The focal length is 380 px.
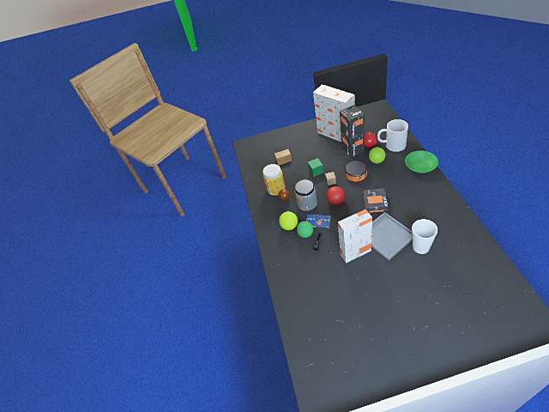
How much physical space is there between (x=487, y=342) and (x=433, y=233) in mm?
333

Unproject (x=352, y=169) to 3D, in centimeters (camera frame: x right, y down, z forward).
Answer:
(30.1, -13.9, 143.0)

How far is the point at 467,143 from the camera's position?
2398 mm

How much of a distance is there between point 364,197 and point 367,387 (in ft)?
2.072

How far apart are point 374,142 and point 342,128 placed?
0.148 m

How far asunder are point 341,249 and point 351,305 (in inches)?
6.85

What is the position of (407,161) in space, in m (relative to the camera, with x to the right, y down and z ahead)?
(0.509, -0.169, 1.424)

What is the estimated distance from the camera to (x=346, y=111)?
142.8 cm

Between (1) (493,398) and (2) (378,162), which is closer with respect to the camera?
(1) (493,398)

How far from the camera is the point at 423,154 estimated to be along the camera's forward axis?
143.8 cm

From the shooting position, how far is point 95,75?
6.810ft

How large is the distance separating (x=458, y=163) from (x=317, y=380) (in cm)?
181.4

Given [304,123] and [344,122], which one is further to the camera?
[304,123]

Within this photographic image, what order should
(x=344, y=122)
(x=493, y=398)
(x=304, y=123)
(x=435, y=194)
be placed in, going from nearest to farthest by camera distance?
(x=493, y=398) < (x=435, y=194) < (x=344, y=122) < (x=304, y=123)

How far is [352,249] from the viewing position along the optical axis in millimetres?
1171

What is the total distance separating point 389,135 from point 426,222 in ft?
1.480

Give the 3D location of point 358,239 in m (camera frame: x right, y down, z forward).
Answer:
(0.258, 0.103, 1.148)

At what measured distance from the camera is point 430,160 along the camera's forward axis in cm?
142.2

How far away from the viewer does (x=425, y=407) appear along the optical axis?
89.7 cm

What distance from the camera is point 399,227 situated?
1262mm

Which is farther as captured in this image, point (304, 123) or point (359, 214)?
point (304, 123)

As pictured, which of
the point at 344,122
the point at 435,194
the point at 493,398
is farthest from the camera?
the point at 344,122

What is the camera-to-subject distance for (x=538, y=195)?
204.5 centimetres
